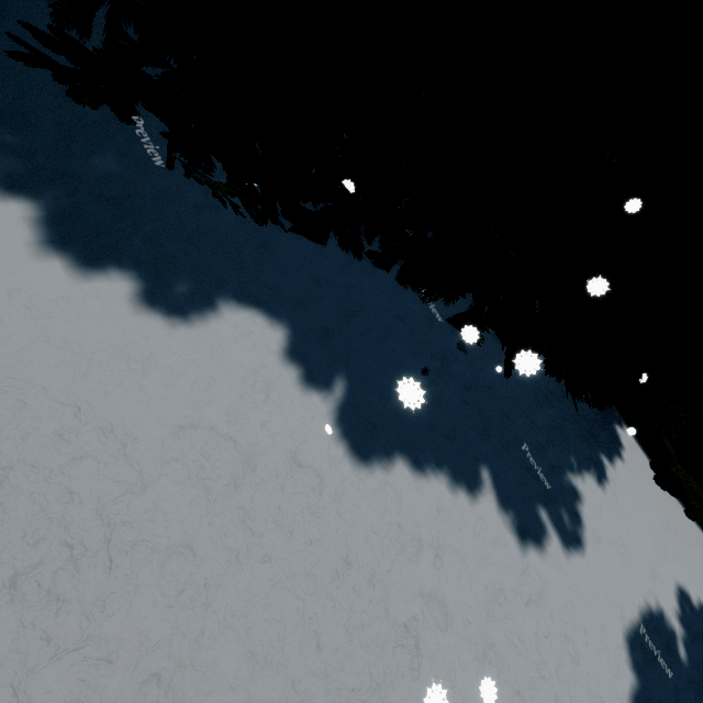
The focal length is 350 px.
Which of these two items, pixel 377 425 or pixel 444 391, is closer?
pixel 377 425

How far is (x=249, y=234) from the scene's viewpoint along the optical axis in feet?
11.7

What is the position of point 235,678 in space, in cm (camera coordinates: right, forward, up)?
(-68, 206, -192)

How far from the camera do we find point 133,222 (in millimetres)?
2936

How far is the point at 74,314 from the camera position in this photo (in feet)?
7.90

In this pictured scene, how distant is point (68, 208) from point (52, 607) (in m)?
2.65

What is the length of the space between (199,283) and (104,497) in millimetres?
1735

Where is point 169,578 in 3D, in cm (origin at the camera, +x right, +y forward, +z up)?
(-108, 209, -135)

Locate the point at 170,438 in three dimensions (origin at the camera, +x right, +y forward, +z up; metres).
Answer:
(-1.24, 2.40, -0.60)

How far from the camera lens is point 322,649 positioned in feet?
7.75

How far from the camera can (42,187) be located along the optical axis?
2.66 m

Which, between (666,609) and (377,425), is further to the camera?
(666,609)

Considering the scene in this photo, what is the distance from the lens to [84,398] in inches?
88.2

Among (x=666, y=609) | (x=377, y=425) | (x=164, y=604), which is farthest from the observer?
(x=666, y=609)

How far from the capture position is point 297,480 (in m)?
2.76

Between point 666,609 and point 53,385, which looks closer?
point 53,385

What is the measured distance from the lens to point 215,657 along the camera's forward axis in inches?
80.7

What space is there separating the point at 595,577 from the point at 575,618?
76cm

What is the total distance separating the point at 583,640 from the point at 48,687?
4.63 m

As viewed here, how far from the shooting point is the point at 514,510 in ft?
13.0

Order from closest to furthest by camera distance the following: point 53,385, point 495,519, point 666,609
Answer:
point 53,385 < point 495,519 < point 666,609

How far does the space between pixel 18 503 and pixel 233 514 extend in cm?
115

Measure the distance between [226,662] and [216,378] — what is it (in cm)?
179
